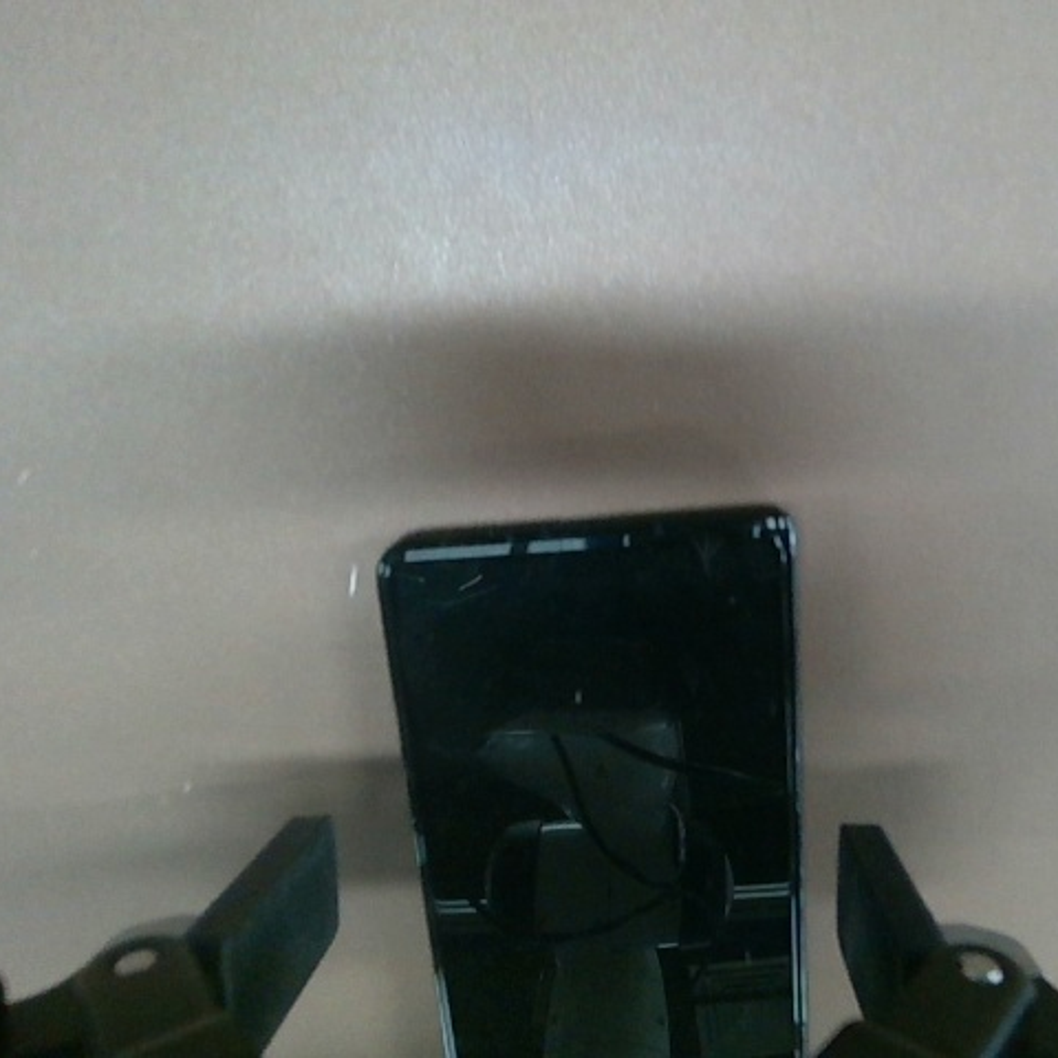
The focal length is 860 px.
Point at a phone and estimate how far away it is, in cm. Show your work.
Pixel: (594, 673)
Edge pixels: (409, 791), (796, 781)
Size in pixels = √((796 - 409)² + (791 - 781)²) = 387 px
Physical size ≈ 6.9 cm
Distance = focal length · physical size / size in pixels = 860 · 6.9 / 387 = 15.3 cm
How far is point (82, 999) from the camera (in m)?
0.100
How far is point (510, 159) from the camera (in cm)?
13.4
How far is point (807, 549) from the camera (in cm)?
15.3
